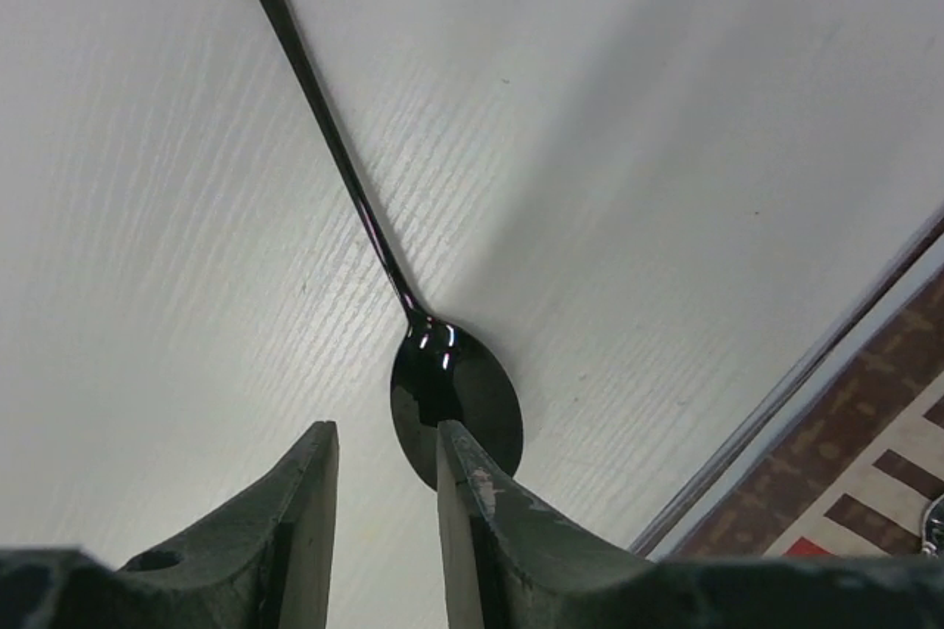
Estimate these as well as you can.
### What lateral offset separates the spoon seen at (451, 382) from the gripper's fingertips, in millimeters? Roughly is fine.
right: 20

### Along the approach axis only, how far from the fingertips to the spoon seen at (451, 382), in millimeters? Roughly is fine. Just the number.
36

